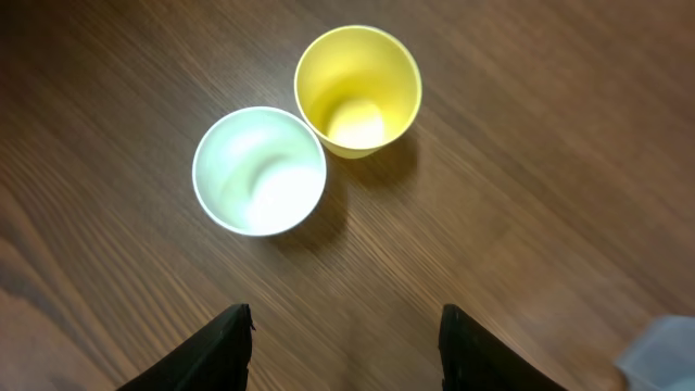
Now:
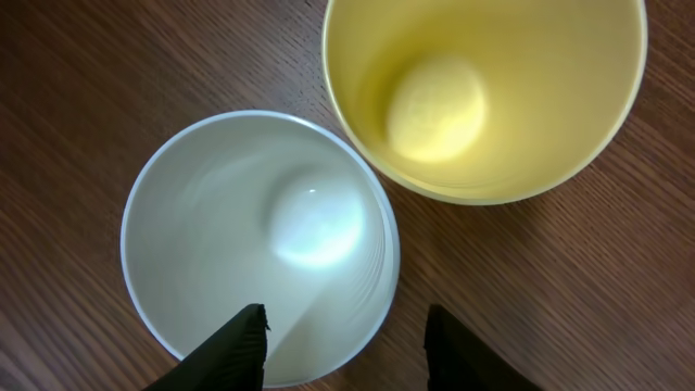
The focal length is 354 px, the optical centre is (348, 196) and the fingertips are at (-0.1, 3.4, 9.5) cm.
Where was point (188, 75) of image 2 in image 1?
[207, 98]
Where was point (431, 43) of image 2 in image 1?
[352, 90]
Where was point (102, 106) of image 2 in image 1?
[148, 114]
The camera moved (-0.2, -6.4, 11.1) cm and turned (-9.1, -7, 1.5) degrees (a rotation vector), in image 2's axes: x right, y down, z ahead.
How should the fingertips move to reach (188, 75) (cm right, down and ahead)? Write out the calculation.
Same point in image 1: (207, 98)
Lens distortion: small
Without the rotation = (207, 98) rotated by (9.1, 7, -1.5) degrees = (245, 43)
Parallax in x = 245 − 188 = 57 px
Pixels from centre = 245 − 348 = -103 px
Depth = (focal length × move right − pixels from centre × move ahead) / parallax = (354 × (-0.2) − (-103) × 11.1) / 57 = (-70.8 − (-1143.3)) / 57 = 1072.5 / 57 = 18.8 cm
Right of the camera = (x − centre x) × depth / focal length = (188 − 348) × 18.8 / 354 = -8.5 cm
Down from the camera = (y − centre y) × depth / focal length = (75 − 196) × 18.8 / 354 = -6.4 cm
Offset = (right, down, depth) − fingertips = (-8.5, -6.4, 18.8) − (-0.1, 3.4, 9.5) = (-8.4, -9.8, 9.3) cm
Between the fingers? no
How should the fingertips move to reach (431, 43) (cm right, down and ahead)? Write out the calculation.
Same point in image 1: (352, 90)
Lens distortion: small
Without the rotation = (352, 90) rotated by (9.1, 7, -1.5) degrees = (394, 23)
Parallax in x = 394 − 431 = -37 px
Pixels from centre = 394 − 348 = 46 px
Depth = (focal length × move right − pixels from centre × move ahead) / parallax = (354 × (-0.2) − 46 × 11.1) / (-37) = (-70.8 − 510.6) / (-37) = -581.4 / (-37) = 15.7 cm
Right of the camera = (x − centre x) × depth / focal length = (431 − 348) × 15.7 / 354 = 3.7 cm
Down from the camera = (y − centre y) × depth / focal length = (43 − 196) × 15.7 / 354 = -6.8 cm
Offset = (right, down, depth) − fingertips = (3.7, -6.8, 15.7) − (-0.1, 3.4, 9.5) = (3.8, -10.2, 6.2) cm
Between the fingers? no
